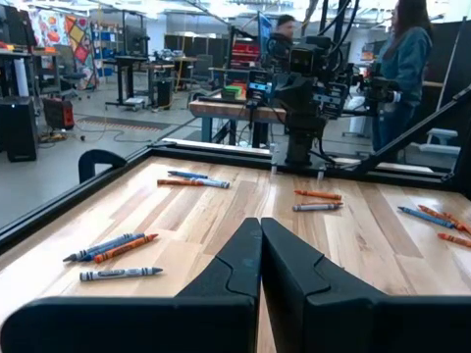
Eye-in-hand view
the orange crayon seen at (116,251) separation from fingertips: 0.348m.
